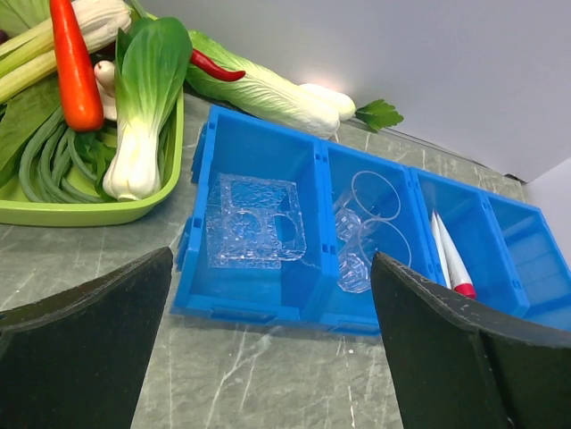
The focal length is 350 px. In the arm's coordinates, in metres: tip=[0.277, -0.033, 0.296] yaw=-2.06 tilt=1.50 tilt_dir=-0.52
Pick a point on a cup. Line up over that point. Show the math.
Cup: at (376, 236)
Spot straight below the gripper: (170, 376)
Offset right in the picture ≈ 0.271 m
Offset up in the picture ≈ 0.223 m
Picture right, in the arm's axes = (cos(yaw), sin(yaw)) = (cos(-2.06), sin(-2.06)) = (-0.470, -0.883)
Picture up, in the arm's axes = (-sin(yaw), cos(yaw)) = (0.883, -0.470)
Move = offset right × picture right + offset up × picture up = 0.271 × (-0.470, -0.883) + 0.223 × (0.883, -0.470) = (0.070, -0.344) m
New position = tip + move = (0.277, -0.033) + (0.070, -0.344) = (0.347, -0.377) m
Distance to move = √(0.070² + (-0.344)²) = 0.351 m
Lined up before the move (within 0.02 m)? 0.351 ≥ 0.02, so no
